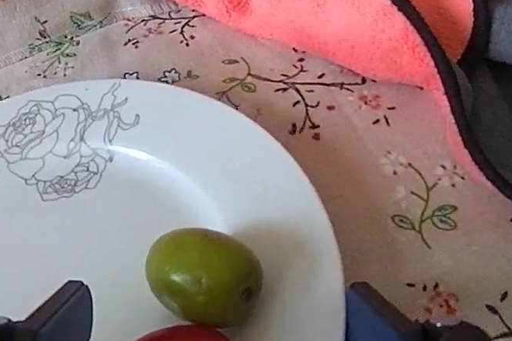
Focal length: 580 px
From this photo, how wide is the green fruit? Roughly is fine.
~34 mm
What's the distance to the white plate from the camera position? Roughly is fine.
~221 mm
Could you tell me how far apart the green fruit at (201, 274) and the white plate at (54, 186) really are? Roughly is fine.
~87 mm
